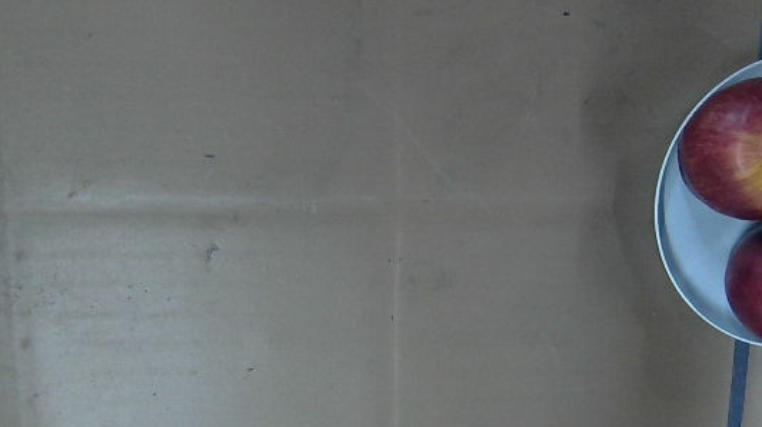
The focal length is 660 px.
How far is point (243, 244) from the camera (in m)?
0.432
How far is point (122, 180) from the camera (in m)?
0.425
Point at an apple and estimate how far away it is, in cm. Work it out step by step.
Pixel: (751, 146)
Edges: (749, 79), (749, 219)
Size in pixels = 219 - 79 = 140 px
True size: about 7.7 cm
Depth = focal length * true size / size in pixels = 660 * 7.7 / 140 = 36.3 cm
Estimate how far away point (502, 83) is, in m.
0.417
